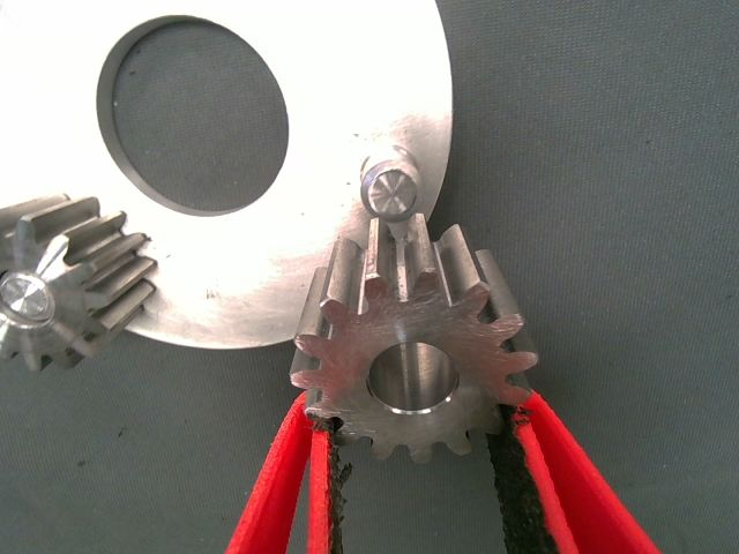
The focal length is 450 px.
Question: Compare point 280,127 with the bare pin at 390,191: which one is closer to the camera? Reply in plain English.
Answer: That would be the bare pin at 390,191.

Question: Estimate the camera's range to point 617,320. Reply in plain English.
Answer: Around 148 mm.

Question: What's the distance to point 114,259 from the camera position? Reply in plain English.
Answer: Estimated at 114 mm.

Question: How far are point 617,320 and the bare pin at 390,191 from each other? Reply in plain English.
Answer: The distance is about 97 mm.

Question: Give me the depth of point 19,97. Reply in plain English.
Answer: About 113 mm.

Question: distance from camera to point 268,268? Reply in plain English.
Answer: Around 133 mm.

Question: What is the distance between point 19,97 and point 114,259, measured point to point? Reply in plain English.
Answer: They're about 48 mm apart.

